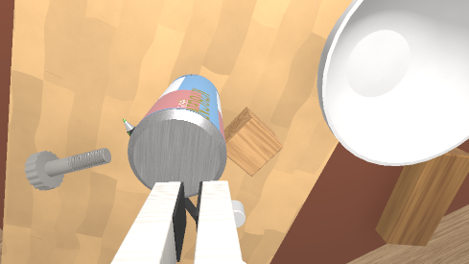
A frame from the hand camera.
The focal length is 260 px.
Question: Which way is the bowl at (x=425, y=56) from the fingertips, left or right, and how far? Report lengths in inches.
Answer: Right: 8.2in

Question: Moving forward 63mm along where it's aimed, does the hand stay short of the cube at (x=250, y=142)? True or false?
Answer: True

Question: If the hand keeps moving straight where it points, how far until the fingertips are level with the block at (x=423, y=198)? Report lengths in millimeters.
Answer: 164mm

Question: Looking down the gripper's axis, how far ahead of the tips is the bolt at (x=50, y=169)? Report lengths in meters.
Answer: 0.153m

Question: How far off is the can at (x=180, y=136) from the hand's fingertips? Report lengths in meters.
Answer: 0.049m

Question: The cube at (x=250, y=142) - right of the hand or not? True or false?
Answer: True

